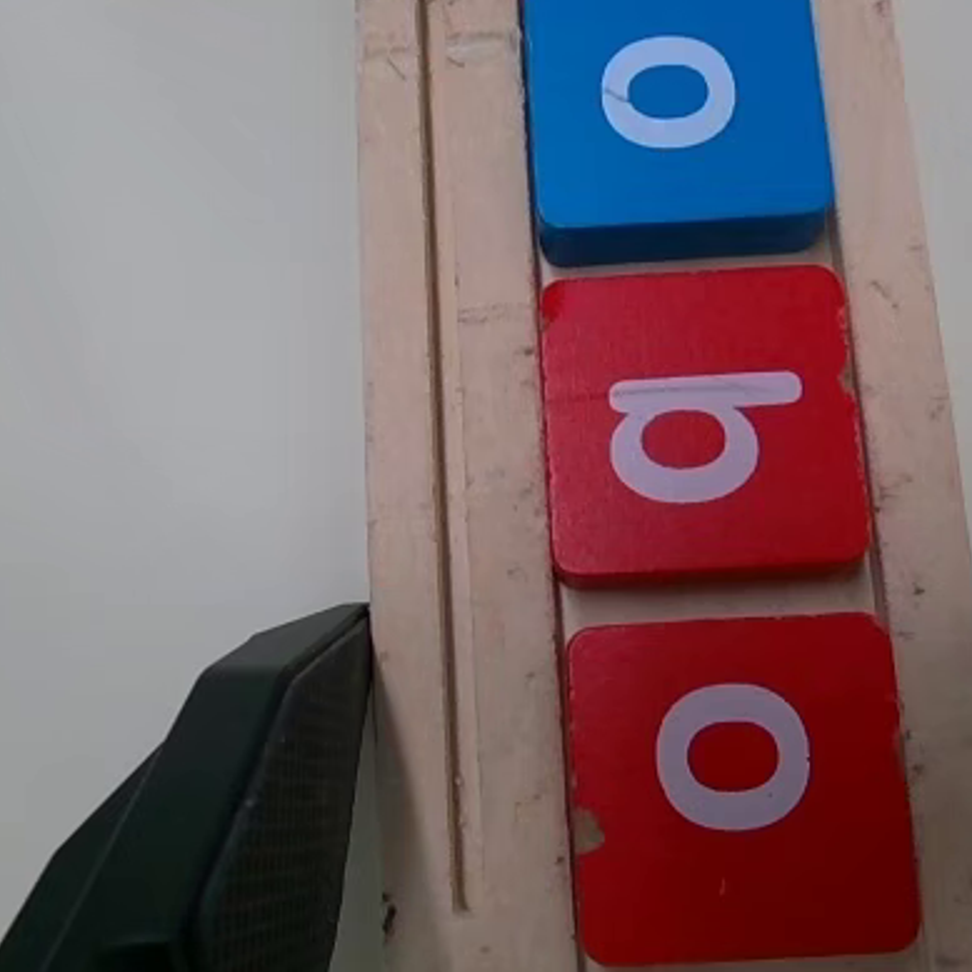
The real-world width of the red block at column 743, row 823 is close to 1.1 inches.
